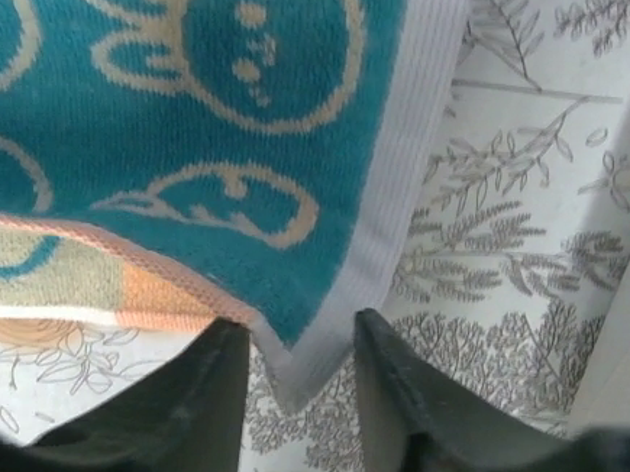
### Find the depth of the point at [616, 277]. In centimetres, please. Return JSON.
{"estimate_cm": 20.9}

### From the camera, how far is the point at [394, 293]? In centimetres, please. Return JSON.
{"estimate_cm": 20.9}

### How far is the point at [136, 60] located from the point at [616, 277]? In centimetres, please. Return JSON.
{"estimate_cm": 16.4}

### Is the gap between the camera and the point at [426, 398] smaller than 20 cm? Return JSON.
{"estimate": true}

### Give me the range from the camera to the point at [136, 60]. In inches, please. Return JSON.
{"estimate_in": 6.2}

